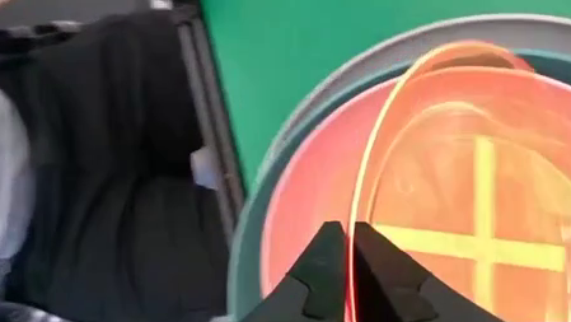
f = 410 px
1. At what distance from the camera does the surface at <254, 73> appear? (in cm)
28.0 centimeters
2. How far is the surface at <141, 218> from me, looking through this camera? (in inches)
19.7 inches
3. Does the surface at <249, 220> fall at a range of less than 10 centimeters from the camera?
no
